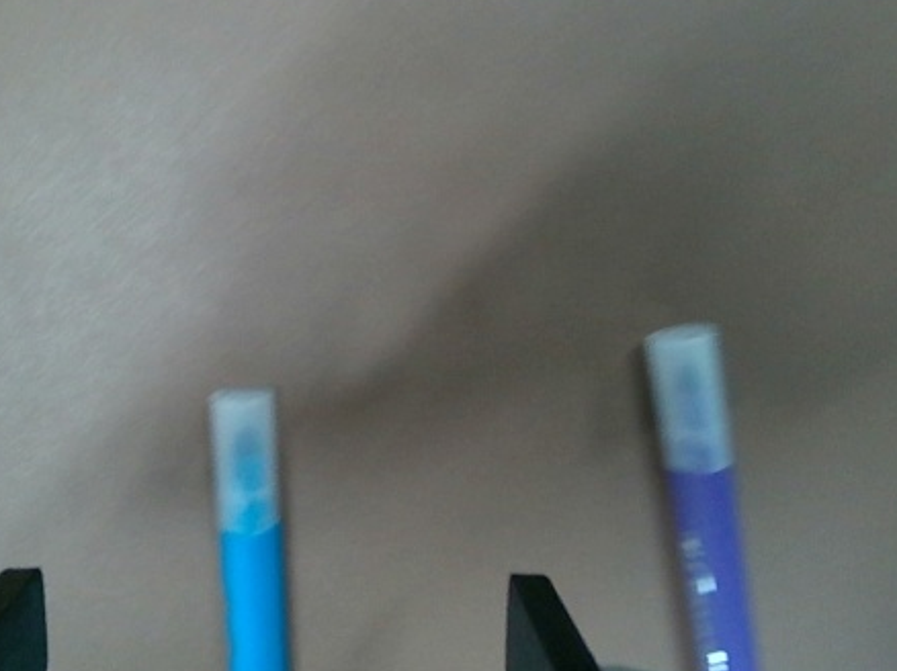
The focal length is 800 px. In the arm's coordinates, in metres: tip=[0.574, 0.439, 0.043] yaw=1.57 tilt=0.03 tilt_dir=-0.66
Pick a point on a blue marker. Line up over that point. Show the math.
Blue marker: at (242, 414)
Spot straight below the gripper: (298, 499)
Offset right in the picture ≈ -0.013 m
Offset up in the picture ≈ 0.026 m
Picture right, in the arm's axes = (cos(yaw), sin(yaw)) = (cos(1.57), sin(1.57)) = (0.001, 1.000)
Picture up, in the arm's axes = (-sin(yaw), cos(yaw)) = (-1.000, 0.001)
Move = offset right × picture right + offset up × picture up = -0.013 × (0.001, 1.000) + 0.026 × (-1.000, 0.001) = (-0.026, -0.013) m
New position = tip + move = (0.574, 0.439) + (-0.026, -0.013) = (0.548, 0.426) m
Distance to move = √((-0.026)² + (-0.013)²) = 0.029 m
Lined up before moving (within 0.02 m)? 0.029 ≥ 0.02, so no
